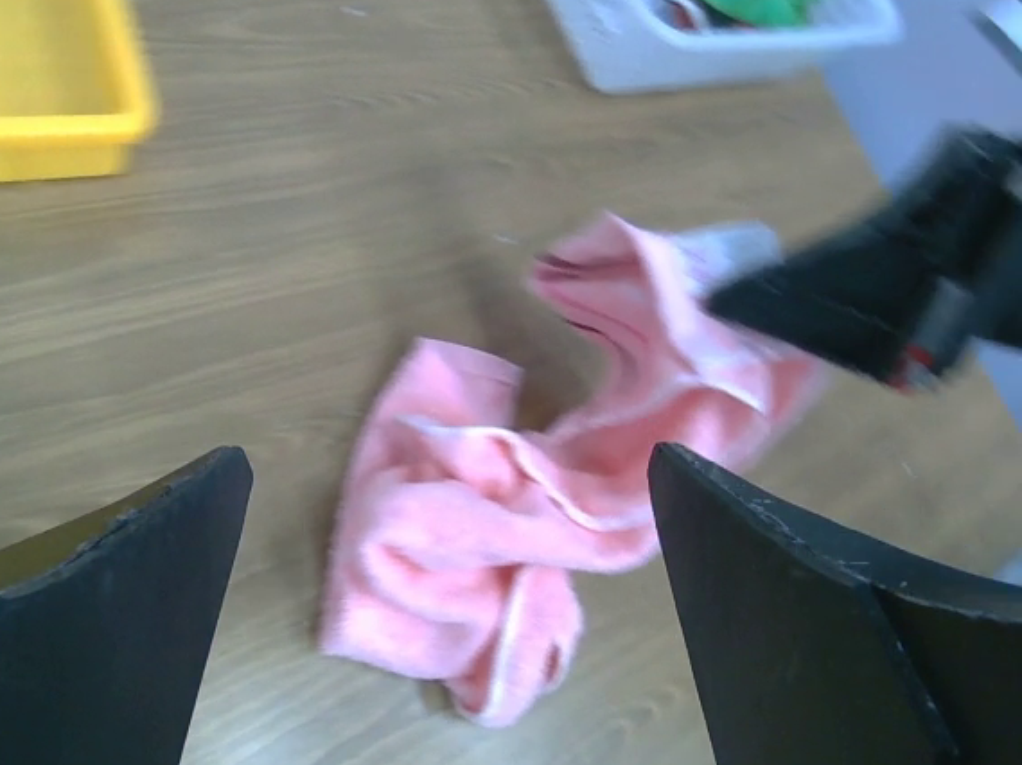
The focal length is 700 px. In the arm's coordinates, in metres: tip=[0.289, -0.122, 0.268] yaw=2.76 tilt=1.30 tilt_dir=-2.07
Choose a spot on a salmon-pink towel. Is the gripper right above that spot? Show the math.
Salmon-pink towel: pixel (469, 518)
Where the gripper would land: (267, 590)
Gap right in the picture ≈ 0.086 m
Gap up in the picture ≈ 0.030 m
Picture right, in the arm's axes = (cos(yaw), sin(yaw)) = (cos(2.76), sin(2.76)) = (-0.928, 0.372)
Picture up, in the arm's axes = (-sin(yaw), cos(yaw)) = (-0.372, -0.928)
Move = gap right × picture right + gap up × picture up = 0.086 × (-0.928, 0.372) + 0.030 × (-0.372, -0.928) = (-0.091, 0.004) m
New position = tip + move = (0.289, -0.122) + (-0.091, 0.004) = (0.198, -0.118) m
Distance to move = √((-0.091)² + 0.004²) = 0.091 m
Lined up (within 0.02 m)? 0.091 ≥ 0.02, so no
